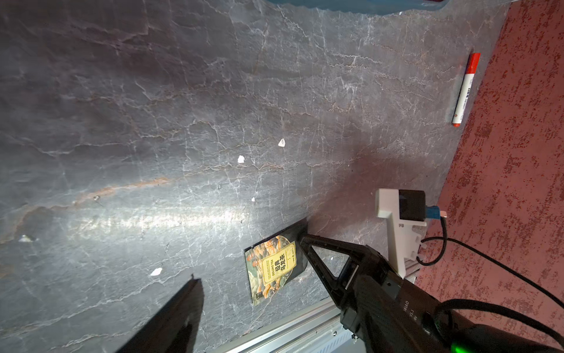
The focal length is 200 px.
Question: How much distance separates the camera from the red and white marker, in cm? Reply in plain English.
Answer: The red and white marker lies at roughly 43.2 cm from the camera.

